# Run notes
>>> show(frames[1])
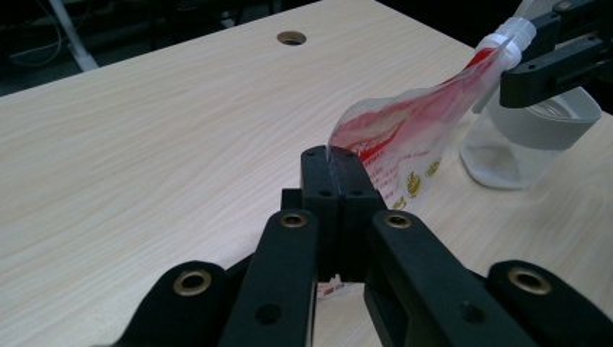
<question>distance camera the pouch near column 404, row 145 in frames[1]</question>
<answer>5.5 in</answer>
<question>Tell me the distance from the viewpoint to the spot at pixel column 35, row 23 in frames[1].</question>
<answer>59.2 in</answer>
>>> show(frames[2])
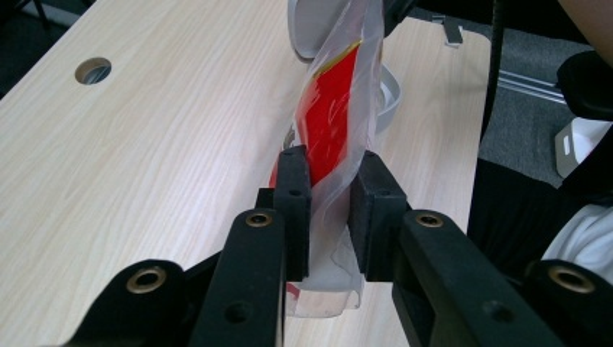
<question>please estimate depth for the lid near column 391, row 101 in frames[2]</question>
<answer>11.4 in</answer>
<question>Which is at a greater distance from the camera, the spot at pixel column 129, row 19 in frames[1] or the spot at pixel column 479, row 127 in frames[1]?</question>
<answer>The spot at pixel column 129, row 19 in frames[1]</answer>
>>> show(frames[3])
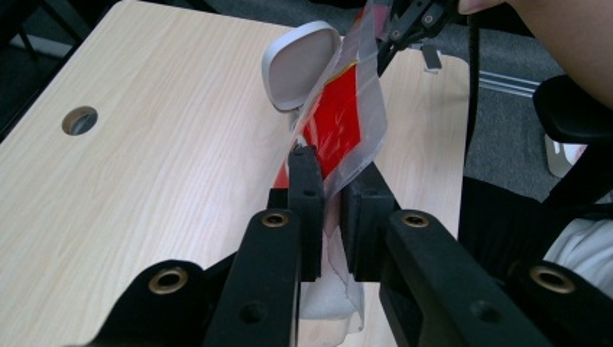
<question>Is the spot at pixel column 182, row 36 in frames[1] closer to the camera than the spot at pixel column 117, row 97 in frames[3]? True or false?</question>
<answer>False</answer>
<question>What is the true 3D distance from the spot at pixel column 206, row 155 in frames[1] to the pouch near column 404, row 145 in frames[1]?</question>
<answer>10.0 in</answer>
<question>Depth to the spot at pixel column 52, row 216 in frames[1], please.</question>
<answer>11.1 in</answer>
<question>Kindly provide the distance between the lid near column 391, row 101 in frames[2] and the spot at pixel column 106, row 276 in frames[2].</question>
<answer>12.9 in</answer>
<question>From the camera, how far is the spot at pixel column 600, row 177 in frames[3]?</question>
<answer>16.6 in</answer>
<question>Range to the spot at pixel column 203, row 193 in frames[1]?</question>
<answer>12.2 in</answer>
